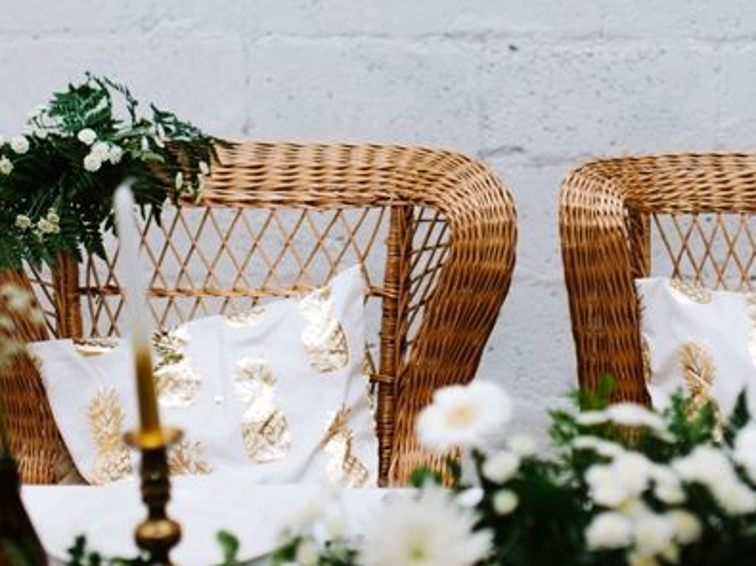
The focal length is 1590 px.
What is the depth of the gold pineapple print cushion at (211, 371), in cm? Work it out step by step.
Endpoints: (52, 417), (374, 340)
True size ≈ 35.8 cm
Size in the image = √((374 - 52)² + (417 - 340)²) = 331 px
Depth = focal length · true size / size in the image = 1590 · 35.8 / 331 = 172.0 cm
